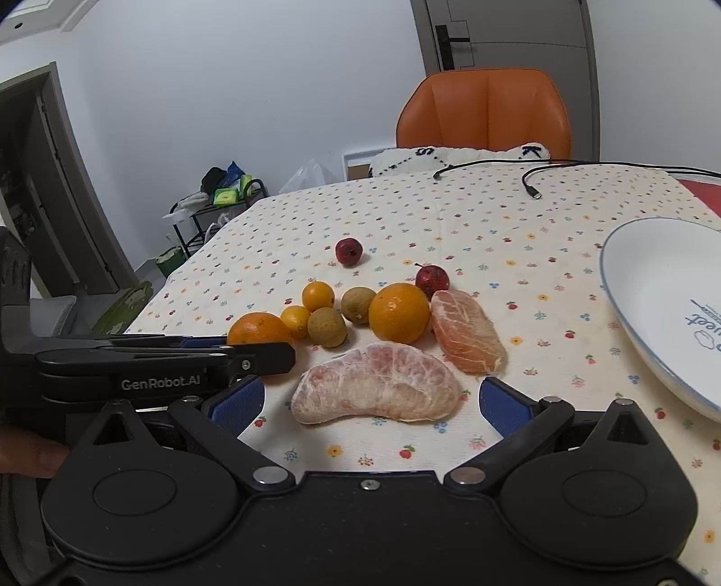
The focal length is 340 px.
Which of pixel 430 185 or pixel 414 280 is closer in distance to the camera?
pixel 414 280

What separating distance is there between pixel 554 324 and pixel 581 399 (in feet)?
0.199

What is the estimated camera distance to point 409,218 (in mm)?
363

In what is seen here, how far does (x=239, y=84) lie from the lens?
4.880ft

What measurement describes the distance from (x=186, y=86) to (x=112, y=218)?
125.3cm

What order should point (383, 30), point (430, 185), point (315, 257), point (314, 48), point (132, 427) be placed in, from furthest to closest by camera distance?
point (314, 48) > point (383, 30) > point (430, 185) > point (315, 257) > point (132, 427)

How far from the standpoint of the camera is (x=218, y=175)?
5.554 ft

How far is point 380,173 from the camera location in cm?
83.6

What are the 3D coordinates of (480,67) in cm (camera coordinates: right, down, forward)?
(51.9, -108.9, 126.0)

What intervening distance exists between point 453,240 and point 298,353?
0.176 metres

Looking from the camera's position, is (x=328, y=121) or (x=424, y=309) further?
(x=328, y=121)

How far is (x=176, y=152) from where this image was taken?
5.853 ft

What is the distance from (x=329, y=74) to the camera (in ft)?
4.650

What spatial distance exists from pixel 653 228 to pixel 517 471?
0.262 m

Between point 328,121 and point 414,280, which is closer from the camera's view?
point 414,280

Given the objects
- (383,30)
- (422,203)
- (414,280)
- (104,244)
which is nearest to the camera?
(414,280)

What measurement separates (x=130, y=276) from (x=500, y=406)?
2932 millimetres

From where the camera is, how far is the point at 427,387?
0.546ft

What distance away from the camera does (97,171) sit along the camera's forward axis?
1.829 m

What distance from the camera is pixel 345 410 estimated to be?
17.3 cm

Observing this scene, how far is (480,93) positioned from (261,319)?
0.875 meters

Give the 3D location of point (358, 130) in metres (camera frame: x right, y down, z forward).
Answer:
(-0.062, -0.865, 1.590)

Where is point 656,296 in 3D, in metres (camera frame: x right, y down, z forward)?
(0.207, -0.001, 0.179)
